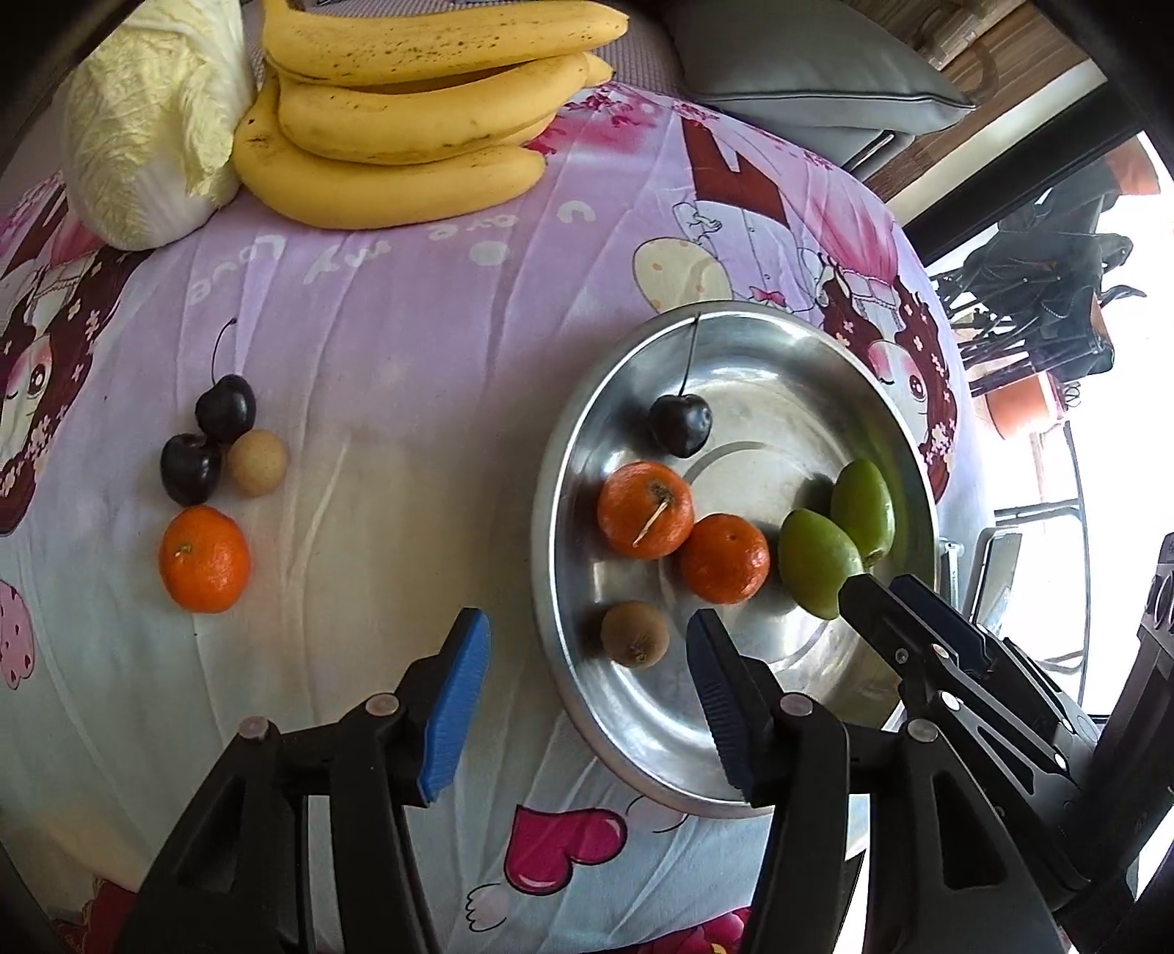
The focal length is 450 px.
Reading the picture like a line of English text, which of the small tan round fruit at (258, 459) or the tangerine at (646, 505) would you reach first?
The small tan round fruit

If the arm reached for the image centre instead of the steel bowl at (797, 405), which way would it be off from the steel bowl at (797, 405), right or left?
Left

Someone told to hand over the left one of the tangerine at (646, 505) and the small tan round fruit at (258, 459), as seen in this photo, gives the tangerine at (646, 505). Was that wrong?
Yes

